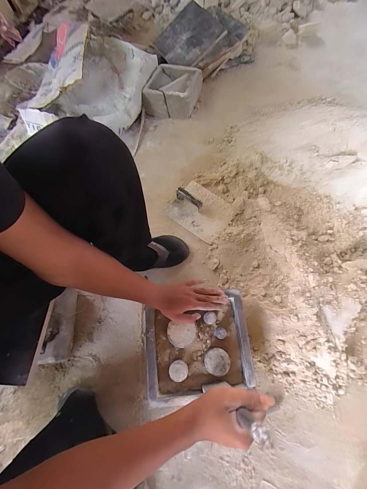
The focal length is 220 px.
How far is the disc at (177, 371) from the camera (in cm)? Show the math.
Endpoints: (178, 359), (178, 382)
Actual size ~ 5.4 cm
Apparent size = 382 - 359 = 23 px
Distance from the camera = focal length * actual size / apparent size = 220 * 5.4 / 23 = 51.7 cm
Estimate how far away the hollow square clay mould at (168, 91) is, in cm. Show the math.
Endpoints: (141, 92), (200, 92)
Actual size ~ 25.2 cm
Apparent size = 200 - 141 = 59 px
Distance from the camera = focal length * actual size / apparent size = 220 * 25.2 / 59 = 94.0 cm
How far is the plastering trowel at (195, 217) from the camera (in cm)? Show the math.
Endpoints: (176, 189), (227, 224)
Actual size ~ 21.3 cm
Apparent size = sqrt((227 - 176)**2 + (224 - 189)**2) = 62 px
Distance from the camera = focal length * actual size / apparent size = 220 * 21.3 / 62 = 75.6 cm
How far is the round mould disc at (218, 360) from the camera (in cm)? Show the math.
Endpoints: (217, 347), (217, 376)
Actual size ~ 7.0 cm
Apparent size = 376 - 347 = 29 px
Distance from the camera = focal length * actual size / apparent size = 220 * 7.0 / 29 = 53.1 cm
